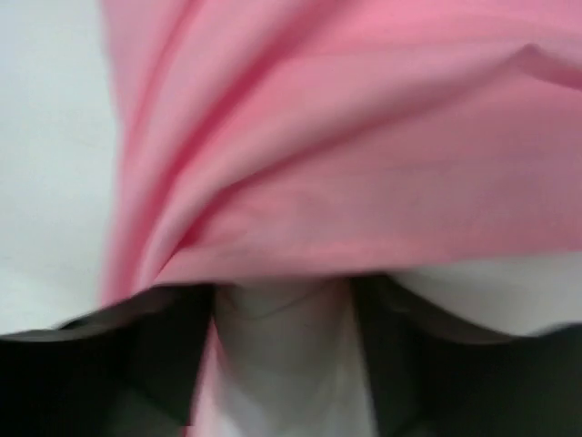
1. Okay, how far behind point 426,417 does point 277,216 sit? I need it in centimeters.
5.3 centimeters
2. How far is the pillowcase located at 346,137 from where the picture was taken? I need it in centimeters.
11.8 centimeters
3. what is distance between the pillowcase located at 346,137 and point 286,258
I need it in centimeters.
4.4 centimeters
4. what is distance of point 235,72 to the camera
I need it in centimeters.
12.1 centimeters
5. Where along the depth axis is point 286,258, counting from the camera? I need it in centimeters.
11.3 centimeters
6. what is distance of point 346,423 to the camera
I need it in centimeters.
12.9 centimeters
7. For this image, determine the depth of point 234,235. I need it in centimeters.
11.9 centimeters
